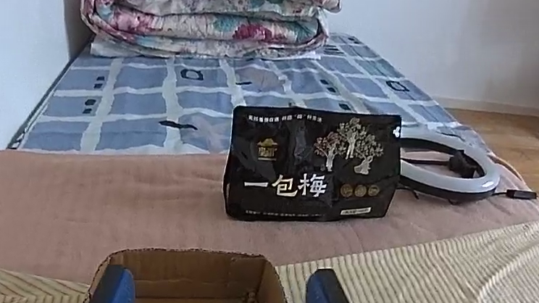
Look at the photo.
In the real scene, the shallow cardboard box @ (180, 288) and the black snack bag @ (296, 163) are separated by 22.8 centimetres, point to point.
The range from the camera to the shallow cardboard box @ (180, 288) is 44.7 centimetres.
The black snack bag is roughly 14.7 centimetres across.
